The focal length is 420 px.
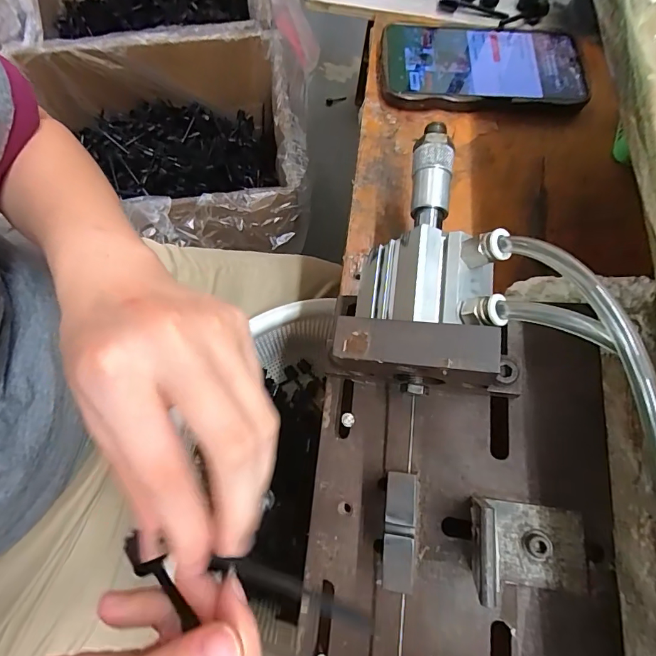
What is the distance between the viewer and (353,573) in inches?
9.02

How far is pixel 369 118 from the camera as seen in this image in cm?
32.9

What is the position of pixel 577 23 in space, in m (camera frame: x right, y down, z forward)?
(0.217, -0.266, 0.357)

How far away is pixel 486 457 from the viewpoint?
229 millimetres

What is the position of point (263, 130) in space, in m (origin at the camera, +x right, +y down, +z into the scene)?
(-0.132, -0.406, 0.829)

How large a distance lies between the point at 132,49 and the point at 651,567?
85.9 cm

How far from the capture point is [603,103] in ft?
1.11

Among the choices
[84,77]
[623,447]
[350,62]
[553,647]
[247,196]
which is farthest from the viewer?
[350,62]

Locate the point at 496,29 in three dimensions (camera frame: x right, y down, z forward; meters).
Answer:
(0.142, -0.253, 0.344)

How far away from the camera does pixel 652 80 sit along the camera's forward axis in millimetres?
183

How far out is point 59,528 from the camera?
0.35 meters

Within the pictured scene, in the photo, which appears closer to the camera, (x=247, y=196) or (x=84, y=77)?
(x=247, y=196)

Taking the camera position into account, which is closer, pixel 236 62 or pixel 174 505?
pixel 174 505

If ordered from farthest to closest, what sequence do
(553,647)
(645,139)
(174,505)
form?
1. (553,647)
2. (645,139)
3. (174,505)

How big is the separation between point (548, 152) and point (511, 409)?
0.22 m

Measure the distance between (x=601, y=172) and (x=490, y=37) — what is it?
14.3cm

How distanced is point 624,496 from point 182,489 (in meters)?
0.22

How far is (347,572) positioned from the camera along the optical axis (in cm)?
23.0

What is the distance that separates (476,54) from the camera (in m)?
0.33

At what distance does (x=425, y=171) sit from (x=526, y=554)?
0.20 metres

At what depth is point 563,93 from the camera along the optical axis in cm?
33.4

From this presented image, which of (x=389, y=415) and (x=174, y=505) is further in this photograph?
(x=389, y=415)

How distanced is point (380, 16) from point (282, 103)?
1.004 ft
